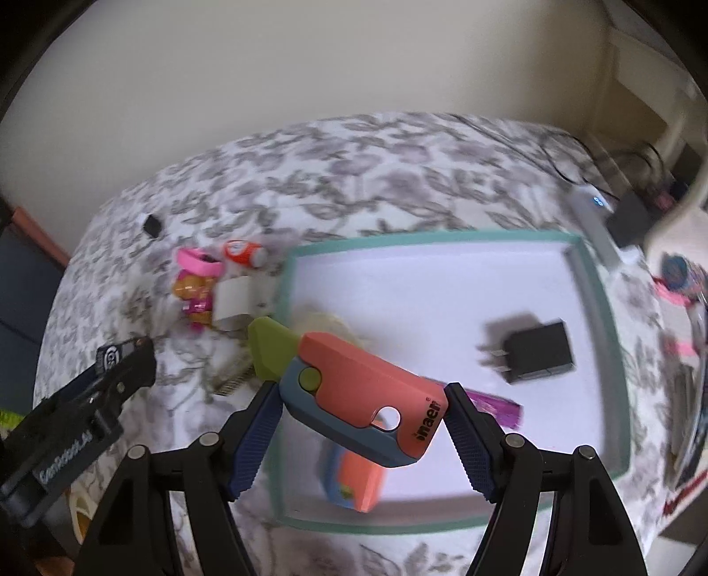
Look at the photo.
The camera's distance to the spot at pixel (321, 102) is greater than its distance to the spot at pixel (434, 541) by 0.223 meters.
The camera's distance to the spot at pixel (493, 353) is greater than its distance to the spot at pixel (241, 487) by 0.135 meters.
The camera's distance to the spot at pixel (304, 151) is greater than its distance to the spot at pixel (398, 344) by 0.135 meters.
